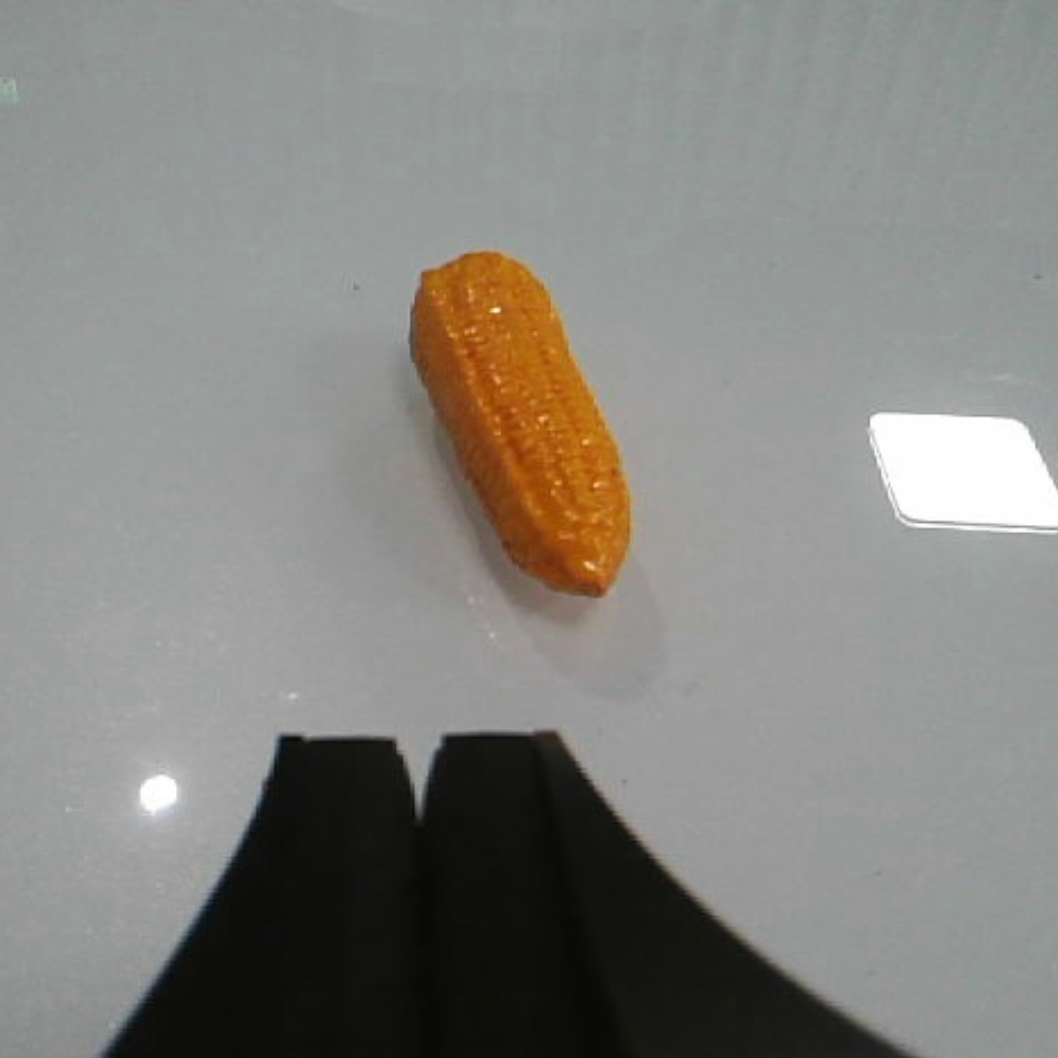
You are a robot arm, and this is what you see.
(1) With the gripper opened to 2 cm, will the corn at 508,390 fit between the fingers? Format: JSON
Solution: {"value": false}
